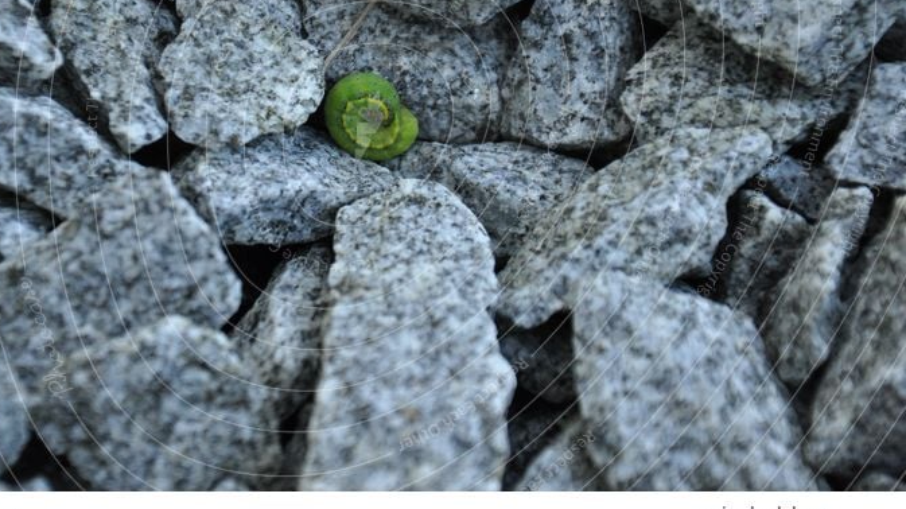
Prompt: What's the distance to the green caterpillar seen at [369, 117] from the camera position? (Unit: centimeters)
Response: The green caterpillar seen at [369, 117] has a depth from the camera of 31.7 cm.

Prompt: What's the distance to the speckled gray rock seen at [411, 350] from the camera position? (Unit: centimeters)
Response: The speckled gray rock seen at [411, 350] has a depth from the camera of 27.7 cm.

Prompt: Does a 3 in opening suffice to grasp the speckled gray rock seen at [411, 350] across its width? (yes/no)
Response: yes

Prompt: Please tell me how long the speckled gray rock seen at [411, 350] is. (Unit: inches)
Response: The longest measurement of the speckled gray rock seen at [411, 350] is around 2.9 in.

